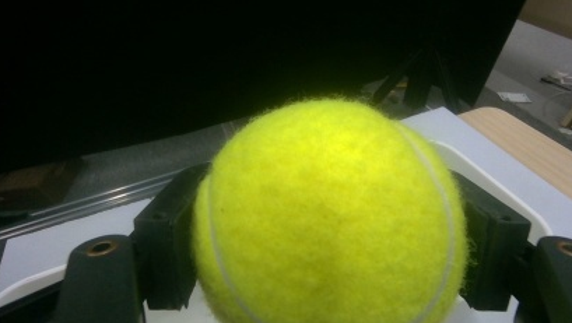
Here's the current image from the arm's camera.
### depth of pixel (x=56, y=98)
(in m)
0.893 m.

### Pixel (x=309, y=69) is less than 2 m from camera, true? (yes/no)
Yes.

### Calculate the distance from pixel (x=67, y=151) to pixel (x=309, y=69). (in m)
0.894 m.

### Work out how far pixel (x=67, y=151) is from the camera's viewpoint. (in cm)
103.2 cm.

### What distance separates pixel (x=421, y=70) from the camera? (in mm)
1347 mm.

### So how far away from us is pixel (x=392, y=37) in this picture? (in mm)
1152 mm.

